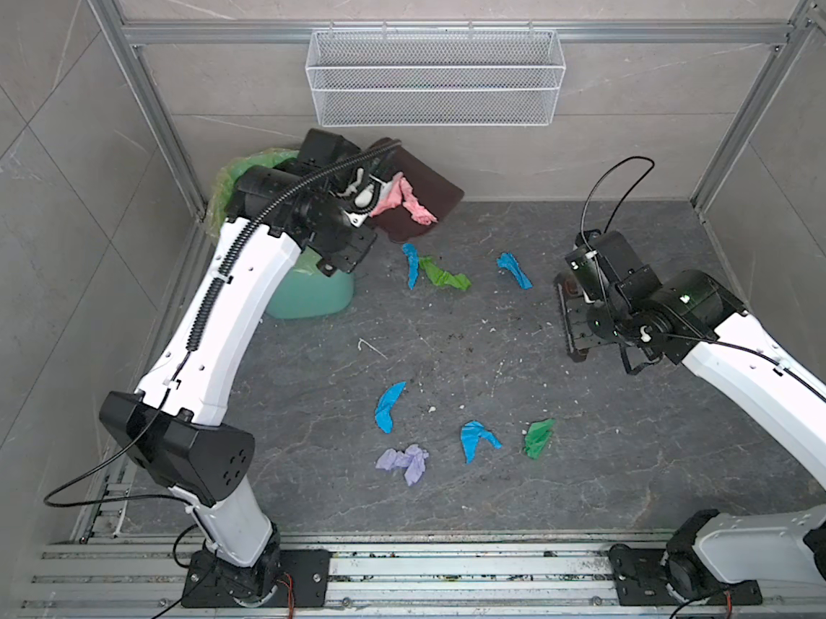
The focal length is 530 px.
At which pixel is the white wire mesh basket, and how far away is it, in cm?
(354, 78), 91.3 cm
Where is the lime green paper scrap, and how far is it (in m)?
(456, 280), 1.069 m
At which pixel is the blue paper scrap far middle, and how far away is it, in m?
(507, 260), 1.107 m
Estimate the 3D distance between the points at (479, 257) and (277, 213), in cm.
70.0
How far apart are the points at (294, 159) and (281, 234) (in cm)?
11.8
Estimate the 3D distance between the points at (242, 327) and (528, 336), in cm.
65.8
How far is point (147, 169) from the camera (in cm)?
107.5
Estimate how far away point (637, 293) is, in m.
0.552
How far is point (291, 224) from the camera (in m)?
0.490
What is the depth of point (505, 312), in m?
1.041
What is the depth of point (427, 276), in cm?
108.8
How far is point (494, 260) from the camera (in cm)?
112.0
